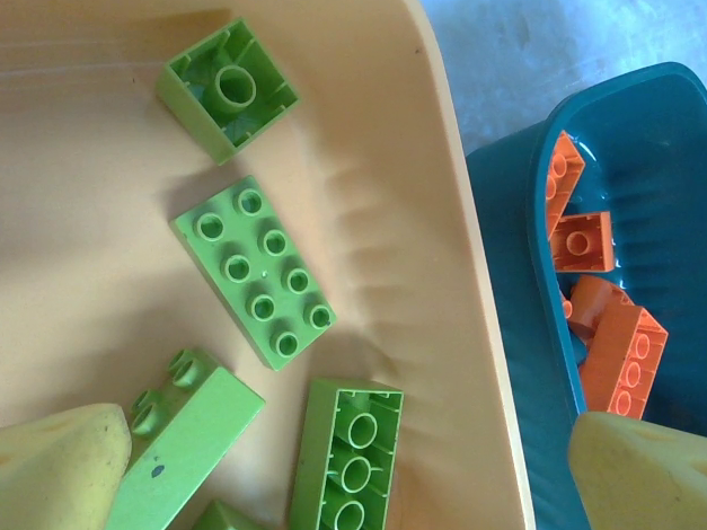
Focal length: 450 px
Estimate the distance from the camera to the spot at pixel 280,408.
0.168 metres

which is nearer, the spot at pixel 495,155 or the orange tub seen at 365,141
the orange tub seen at 365,141

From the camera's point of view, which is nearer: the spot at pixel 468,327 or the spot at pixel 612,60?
the spot at pixel 468,327

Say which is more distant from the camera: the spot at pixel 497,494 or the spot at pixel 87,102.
the spot at pixel 497,494

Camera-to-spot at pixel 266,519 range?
0.165 metres

